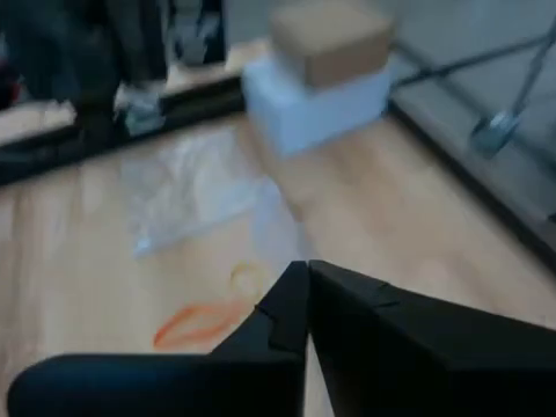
Looking at this photo, is pixel (200,64) or pixel (200,151) farther from where the picture was taken?
=> Pixel (200,151).
Who's farther from the camera here, pixel (272,226) or pixel (104,321)?
=> Pixel (272,226).
distance camera pixel (145,339)
=> 33.7 centimeters.
What distance is pixel (220,261) from the camera at?
=> 38.5 centimeters.
please estimate depth for pixel (145,275)
=> 38.0 centimeters.
Estimate the distance that separates pixel (104,321) and pixel (272,226).
=> 19.0 centimeters.
